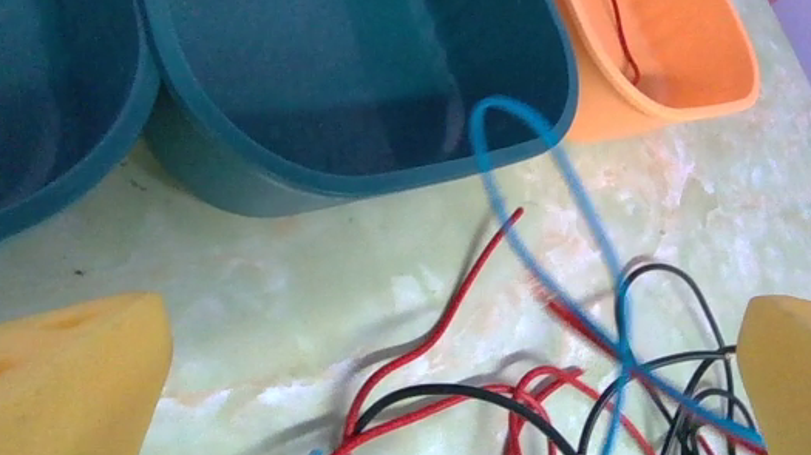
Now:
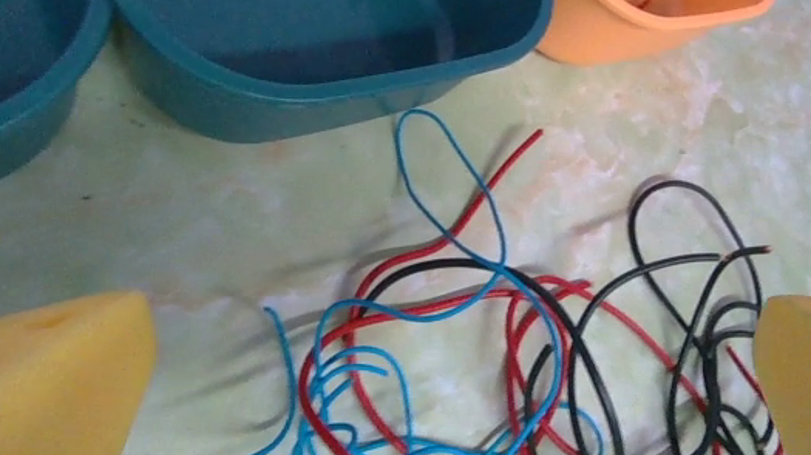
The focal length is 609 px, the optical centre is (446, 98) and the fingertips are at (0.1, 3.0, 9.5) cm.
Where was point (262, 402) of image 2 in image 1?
out of view
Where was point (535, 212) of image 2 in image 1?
[532, 292]
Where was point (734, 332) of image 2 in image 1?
[708, 421]
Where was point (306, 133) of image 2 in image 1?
[320, 208]
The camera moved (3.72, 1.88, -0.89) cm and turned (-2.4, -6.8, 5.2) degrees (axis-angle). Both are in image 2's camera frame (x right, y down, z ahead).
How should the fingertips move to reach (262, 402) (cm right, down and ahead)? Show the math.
Match in image 1: out of view, so can't triangulate
Depth ≈ 19.4 cm
Right of the camera = (x - centre x) · depth / focal length = (262 - 446) · 19.4 / 609 = -5.9 cm
Down from the camera = (y - centre y) · depth / focal length = (402 - 98) · 19.4 / 609 = 9.7 cm
From the fingertips = (right, down, depth) - fingertips = (-5.9, 9.7, 19.4) - (0.1, 3.0, 9.5) = (-6.0, 6.7, 9.9) cm
Between the fingers? no
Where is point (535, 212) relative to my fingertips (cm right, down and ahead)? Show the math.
Match in image 1: (532, 292)
Lens distortion: small
With the camera's turn undone = (532, 292) rotated by (2.4, 6.8, -5.2) degrees = (622, 257)
Shift in x = 622 - 535 = 87 px
Pixels from centre = 622 - 446 = 176 px
Depth = (focal length · move right - pixels from centre · move ahead) / shift = (609 · 3.72 - 176 · (-0.89)) / 87 = (2265.48 - (-156.64)) / 87 = 2422.12 / 87 = 27.8 cm
Right of the camera = (x - centre x) · depth / focal length = (535 - 446) · 27.8 / 609 = 4.1 cm
Down from the camera = (y - centre y) · depth / focal length = (212 - 98) · 27.8 / 609 = 5.2 cm
From the fingertips = (right, down, depth) - fingertips = (4.1, 5.2, 27.8) - (0.1, 3.0, 9.5) = (4.0, 2.2, 18.3) cm
Between the fingers? no
